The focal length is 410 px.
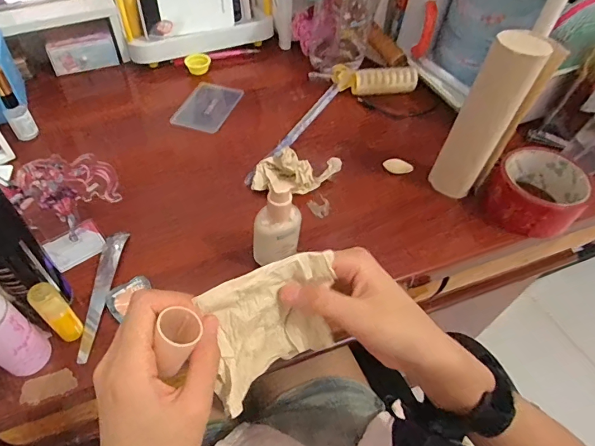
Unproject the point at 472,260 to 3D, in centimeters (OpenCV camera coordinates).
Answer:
(19.8, 4.5, 49.4)

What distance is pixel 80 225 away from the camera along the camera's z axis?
414 millimetres

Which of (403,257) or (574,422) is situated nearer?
(403,257)

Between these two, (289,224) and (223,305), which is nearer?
(223,305)

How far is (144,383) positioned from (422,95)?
0.56 m

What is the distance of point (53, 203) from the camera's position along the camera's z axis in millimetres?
355

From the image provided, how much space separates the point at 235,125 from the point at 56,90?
1.246ft

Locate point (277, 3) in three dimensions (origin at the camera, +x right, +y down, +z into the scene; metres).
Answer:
(-0.036, -0.335, 0.656)

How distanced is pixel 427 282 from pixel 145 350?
386 millimetres

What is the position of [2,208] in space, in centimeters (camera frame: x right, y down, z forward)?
(-21.6, -1.1, 27.9)

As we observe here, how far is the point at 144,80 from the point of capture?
65.9 cm

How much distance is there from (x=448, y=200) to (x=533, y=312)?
99.8 cm

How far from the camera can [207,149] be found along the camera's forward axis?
926 millimetres

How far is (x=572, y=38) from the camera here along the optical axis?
491 mm

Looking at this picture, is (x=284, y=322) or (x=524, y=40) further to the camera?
(x=524, y=40)

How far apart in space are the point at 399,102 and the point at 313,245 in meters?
0.29

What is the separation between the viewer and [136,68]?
2.109ft

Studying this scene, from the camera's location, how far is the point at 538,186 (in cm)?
50.6

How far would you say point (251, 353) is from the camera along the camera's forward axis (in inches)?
10.35

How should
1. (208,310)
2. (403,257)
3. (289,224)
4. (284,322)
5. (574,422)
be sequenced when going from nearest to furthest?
(208,310), (284,322), (289,224), (403,257), (574,422)

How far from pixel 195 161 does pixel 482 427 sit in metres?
0.78

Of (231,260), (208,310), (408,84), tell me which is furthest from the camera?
(408,84)

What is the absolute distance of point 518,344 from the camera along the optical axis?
1280 mm
